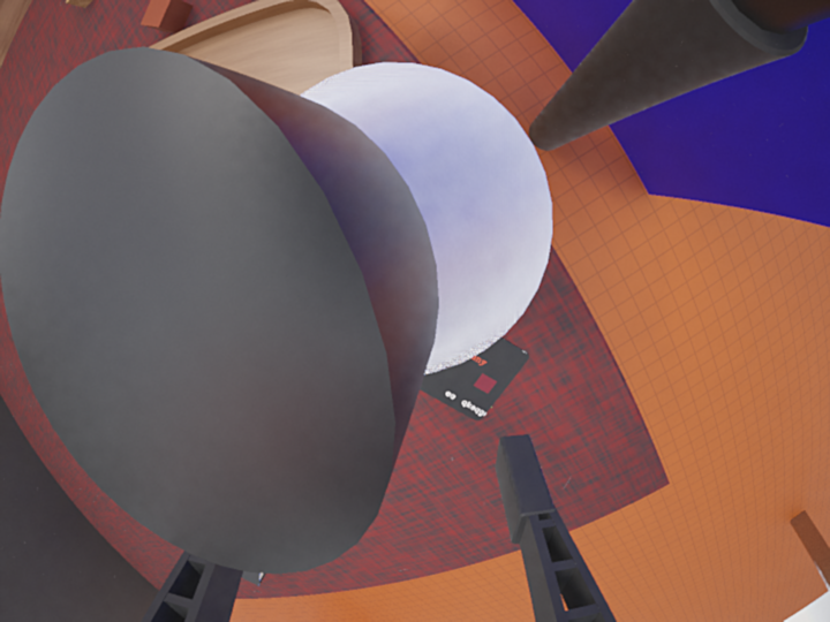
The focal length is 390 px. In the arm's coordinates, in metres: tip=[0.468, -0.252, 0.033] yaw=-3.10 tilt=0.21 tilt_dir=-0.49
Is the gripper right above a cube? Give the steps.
Cube: pixel (167, 15)
Spot straight below the gripper: (435, 319)
Offset right in the picture ≈ -0.159 m
Offset up in the picture ≈ 0.203 m
Picture right, in the arm's axes = (cos(yaw), sin(yaw)) = (cos(-3.10), sin(-3.10)) = (-0.999, -0.042)
Picture up, in the arm's axes = (-sin(yaw), cos(yaw)) = (0.042, -0.999)
Move = offset right * picture right + offset up * picture up = -0.159 * (-0.999, -0.042) + 0.203 * (0.042, -0.999) = (0.167, -0.196) m
Target = tip + move = (0.468, -0.252) + (0.167, -0.196) = (0.635, -0.448) m
Distance to move = sqrt(0.167^2 + (-0.196)^2) = 0.257 m
Lined up (within 0.02 m)? 0.257 >= 0.02, so no
